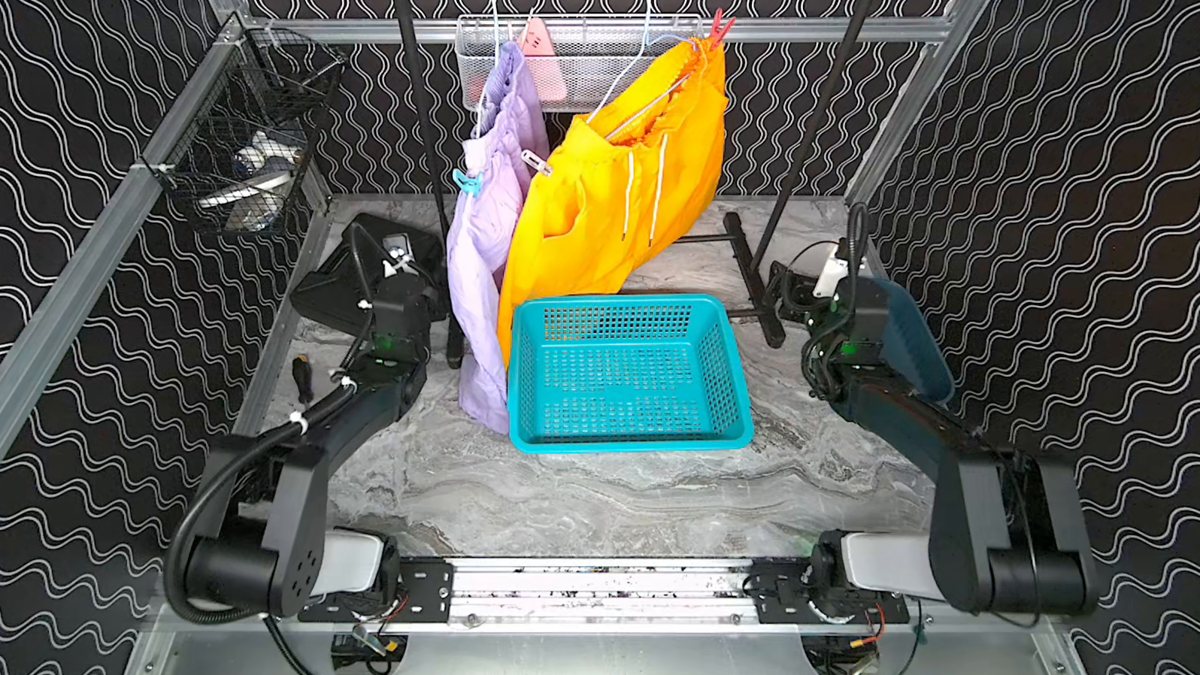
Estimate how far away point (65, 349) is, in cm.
58.0
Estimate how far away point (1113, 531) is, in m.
0.663
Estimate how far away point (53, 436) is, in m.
0.604
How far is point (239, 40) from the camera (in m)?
0.901
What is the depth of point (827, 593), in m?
0.688
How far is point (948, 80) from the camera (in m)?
0.978
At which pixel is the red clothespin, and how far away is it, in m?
(719, 32), 0.793 m
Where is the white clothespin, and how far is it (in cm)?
(529, 157), 63.4 cm
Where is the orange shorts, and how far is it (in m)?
(623, 188), 0.806 m
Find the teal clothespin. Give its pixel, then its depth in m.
(468, 183), 0.576 m
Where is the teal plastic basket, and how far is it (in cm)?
(590, 373), 97.2 cm
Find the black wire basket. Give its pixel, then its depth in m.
(234, 165), 0.860 m
